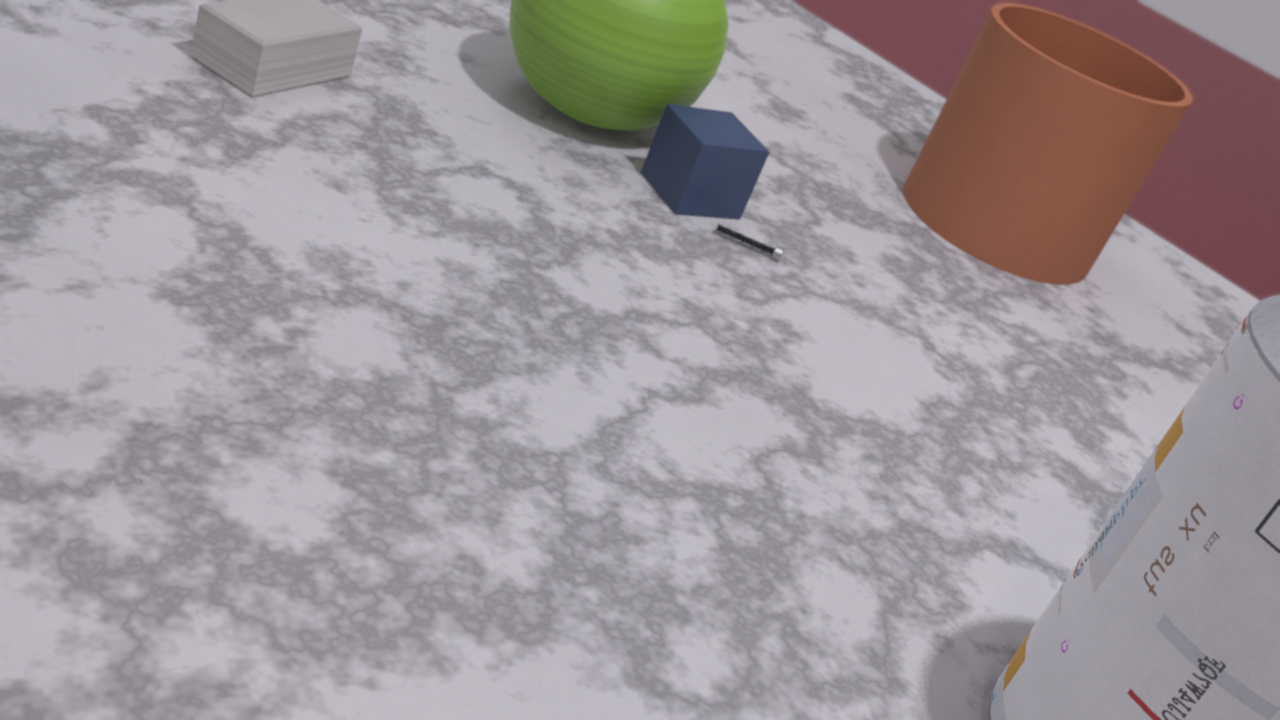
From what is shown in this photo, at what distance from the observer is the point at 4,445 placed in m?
0.27

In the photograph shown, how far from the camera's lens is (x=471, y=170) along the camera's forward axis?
434mm

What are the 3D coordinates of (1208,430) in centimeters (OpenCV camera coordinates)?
(10.2, 1.3, 24.9)

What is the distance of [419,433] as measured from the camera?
1.039 feet

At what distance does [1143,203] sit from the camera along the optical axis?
2.92m

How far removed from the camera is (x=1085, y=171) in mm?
493

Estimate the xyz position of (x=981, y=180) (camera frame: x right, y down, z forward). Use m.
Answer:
(0.125, -0.066, 0.506)

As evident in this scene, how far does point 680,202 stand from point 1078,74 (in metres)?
0.15

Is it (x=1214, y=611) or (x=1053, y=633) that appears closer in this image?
(x=1214, y=611)

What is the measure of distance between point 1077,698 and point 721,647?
2.83 inches

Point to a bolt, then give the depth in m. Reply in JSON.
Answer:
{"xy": [752, 242], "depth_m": 0.454}

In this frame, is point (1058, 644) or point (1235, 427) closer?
point (1235, 427)

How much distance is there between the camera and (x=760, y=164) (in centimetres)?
46.0

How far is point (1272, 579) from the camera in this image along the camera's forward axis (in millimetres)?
234

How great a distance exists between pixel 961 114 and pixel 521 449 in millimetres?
262

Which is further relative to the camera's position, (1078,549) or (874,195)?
(874,195)

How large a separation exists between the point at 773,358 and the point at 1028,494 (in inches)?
3.19

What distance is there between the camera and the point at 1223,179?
328.3cm

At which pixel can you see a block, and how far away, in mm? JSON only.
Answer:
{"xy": [274, 43], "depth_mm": 417}
